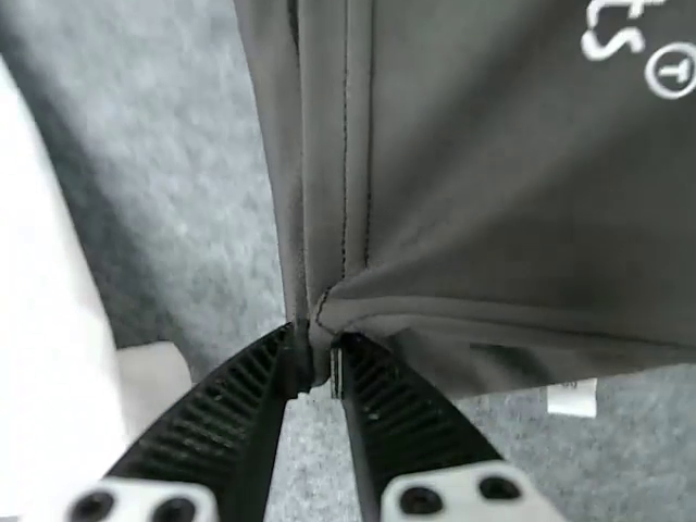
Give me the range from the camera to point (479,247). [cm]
~13.8 centimetres
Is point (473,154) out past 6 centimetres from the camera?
yes
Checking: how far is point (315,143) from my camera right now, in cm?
~12.8 centimetres
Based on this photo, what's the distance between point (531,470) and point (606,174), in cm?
~10.5 centimetres
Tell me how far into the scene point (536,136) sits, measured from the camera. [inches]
~5.1 inches
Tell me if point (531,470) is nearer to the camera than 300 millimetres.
yes
